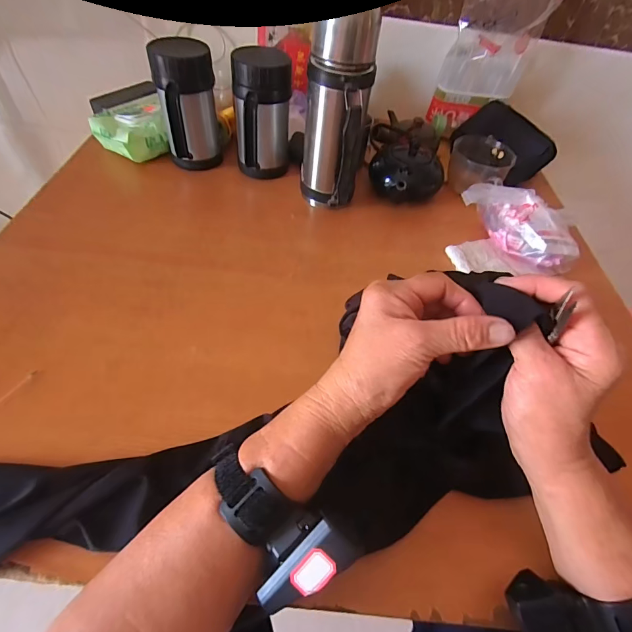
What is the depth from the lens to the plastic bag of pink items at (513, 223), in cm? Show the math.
Opposite edges: (470, 186), (570, 266)
Physical span across the line of sight ≈ 18.6 cm
Span in pixels = √((570 − 470)² + (266 − 186)²) = 128 px
Focal length ≈ 370 px
Distance from the camera = focal length × physical span / span in pixels = 370 × 18.6 / 128 = 53.8 cm
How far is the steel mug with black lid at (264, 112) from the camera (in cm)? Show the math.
Opposite edges: (260, 46), (260, 179)
Physical span across the line of sight ≈ 21.1 cm
Span in pixels = 179 − 46 = 133 px
Distance from the camera = focal length × physical span / span in pixels = 370 × 21.1 / 133 = 58.7 cm
